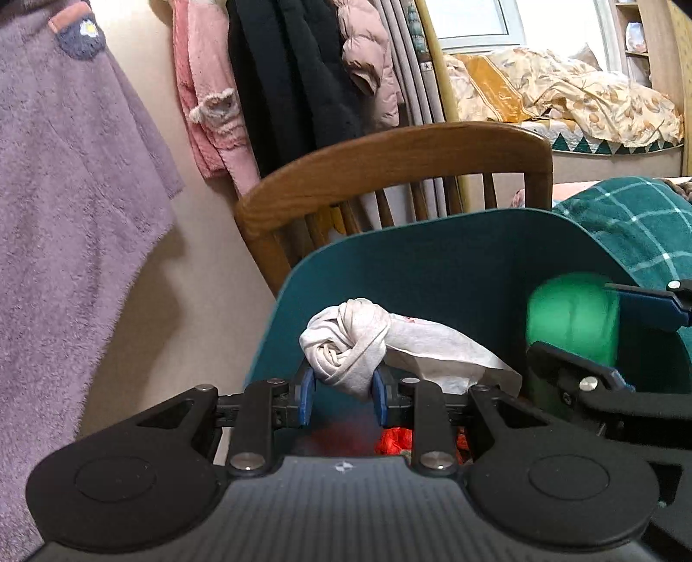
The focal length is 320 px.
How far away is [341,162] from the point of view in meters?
0.41

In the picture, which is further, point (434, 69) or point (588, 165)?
point (588, 165)

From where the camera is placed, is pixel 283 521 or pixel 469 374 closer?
pixel 283 521

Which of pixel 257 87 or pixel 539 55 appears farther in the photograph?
pixel 539 55

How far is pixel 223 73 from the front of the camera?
74.4 cm

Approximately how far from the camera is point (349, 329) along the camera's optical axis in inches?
5.22

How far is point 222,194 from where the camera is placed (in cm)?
101.3

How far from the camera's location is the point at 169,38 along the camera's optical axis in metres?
0.70

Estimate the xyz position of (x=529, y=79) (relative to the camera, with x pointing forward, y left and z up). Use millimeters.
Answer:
(1090, -871, 966)

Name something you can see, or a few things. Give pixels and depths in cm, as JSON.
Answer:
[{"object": "bed", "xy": [584, 95], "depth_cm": 97.4}, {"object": "dark teal bin", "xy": [432, 268], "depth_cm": 26.2}, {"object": "knotted white plastic bag", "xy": [346, 341], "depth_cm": 13.3}]

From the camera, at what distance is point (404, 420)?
9.7 centimetres

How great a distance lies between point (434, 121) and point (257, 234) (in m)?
0.95

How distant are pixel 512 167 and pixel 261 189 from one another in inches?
13.21

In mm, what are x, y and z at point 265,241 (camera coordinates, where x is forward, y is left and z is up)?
(425, 104, 61)

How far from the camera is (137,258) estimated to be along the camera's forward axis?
0.43 meters

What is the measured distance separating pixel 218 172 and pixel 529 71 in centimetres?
145.4

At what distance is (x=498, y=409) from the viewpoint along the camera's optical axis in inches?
3.12

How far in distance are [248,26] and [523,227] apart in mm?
795
